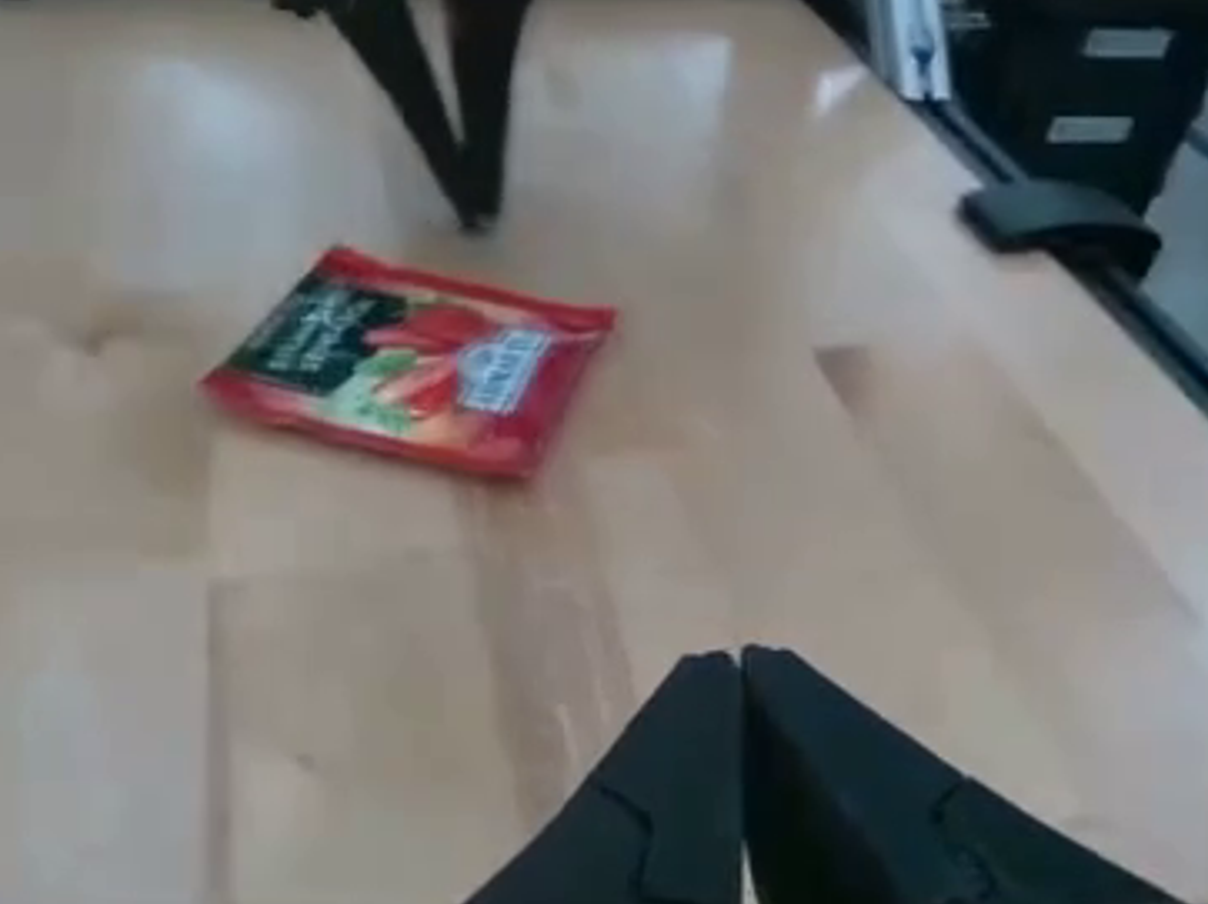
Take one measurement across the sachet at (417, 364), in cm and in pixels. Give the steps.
Physical size ≈ 7.8 cm
Edges: (254, 327), (573, 400)
Size in pixels = √((573 - 254)² + (400 - 327)²) = 327 px
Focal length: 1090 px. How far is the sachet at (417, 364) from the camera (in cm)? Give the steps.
Depth = focal length × physical size / size in pixels = 1090 × 7.8 / 327 = 26.0 cm
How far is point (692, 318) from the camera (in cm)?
27.5
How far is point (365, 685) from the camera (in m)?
0.18
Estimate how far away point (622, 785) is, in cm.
7.4
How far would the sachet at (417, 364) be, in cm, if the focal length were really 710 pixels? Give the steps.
Depth = focal length × physical size / size in pixels = 710 × 7.8 / 327 = 16.9 cm
